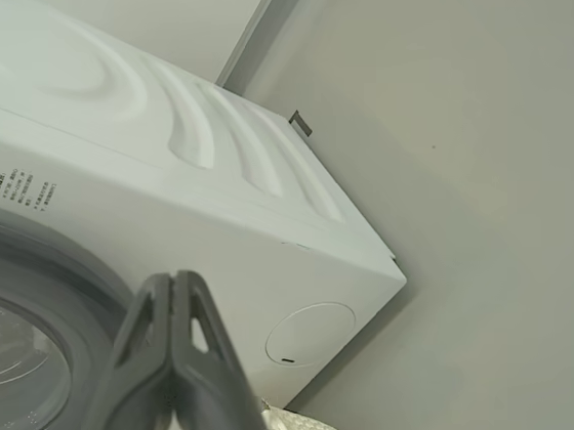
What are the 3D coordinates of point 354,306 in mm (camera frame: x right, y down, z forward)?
(69, 98, 573)

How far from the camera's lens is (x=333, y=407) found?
2.134 ft

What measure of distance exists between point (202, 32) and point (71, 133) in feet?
2.111

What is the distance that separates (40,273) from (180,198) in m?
0.131

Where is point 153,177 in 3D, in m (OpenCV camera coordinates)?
(-0.112, -0.032, 0.417)

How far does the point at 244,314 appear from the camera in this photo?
53.1cm

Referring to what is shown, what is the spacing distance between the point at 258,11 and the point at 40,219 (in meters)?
0.743

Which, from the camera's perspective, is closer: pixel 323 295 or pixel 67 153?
pixel 67 153

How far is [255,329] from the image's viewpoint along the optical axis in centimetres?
55.5

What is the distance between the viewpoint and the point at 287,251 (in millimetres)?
496

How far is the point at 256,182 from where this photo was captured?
1.702ft

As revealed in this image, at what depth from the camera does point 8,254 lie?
13.89 inches

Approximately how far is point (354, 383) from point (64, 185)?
428mm

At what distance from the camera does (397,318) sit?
24.18 inches

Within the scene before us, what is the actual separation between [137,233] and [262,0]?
0.701 metres

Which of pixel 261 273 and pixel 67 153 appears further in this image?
pixel 261 273

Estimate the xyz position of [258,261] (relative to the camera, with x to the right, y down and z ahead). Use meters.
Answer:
(-0.028, 0.044, 0.493)

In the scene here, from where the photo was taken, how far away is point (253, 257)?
488 mm

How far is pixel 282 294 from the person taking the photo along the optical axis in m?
0.531

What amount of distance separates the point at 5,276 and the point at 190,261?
16.1 cm
